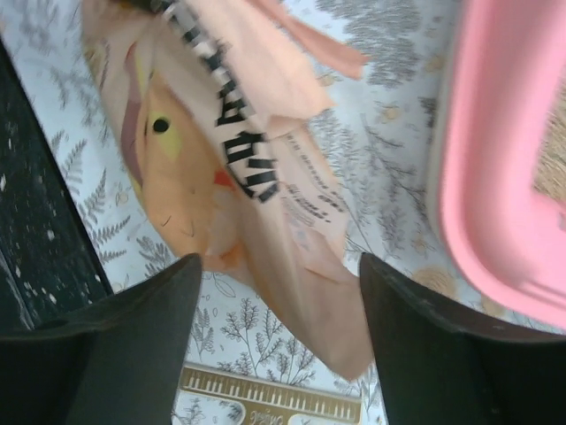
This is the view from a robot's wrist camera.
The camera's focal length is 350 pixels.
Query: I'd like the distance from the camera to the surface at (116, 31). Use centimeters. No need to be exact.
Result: 19 centimeters.
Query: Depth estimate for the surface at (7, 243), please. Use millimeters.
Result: 280 millimeters.
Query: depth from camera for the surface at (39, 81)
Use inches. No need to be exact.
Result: 11 inches.
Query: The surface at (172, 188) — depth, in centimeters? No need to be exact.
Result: 19 centimeters.
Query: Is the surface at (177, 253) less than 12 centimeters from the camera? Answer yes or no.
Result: No.
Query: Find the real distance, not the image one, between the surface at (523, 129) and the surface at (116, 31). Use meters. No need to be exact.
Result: 0.23 meters.
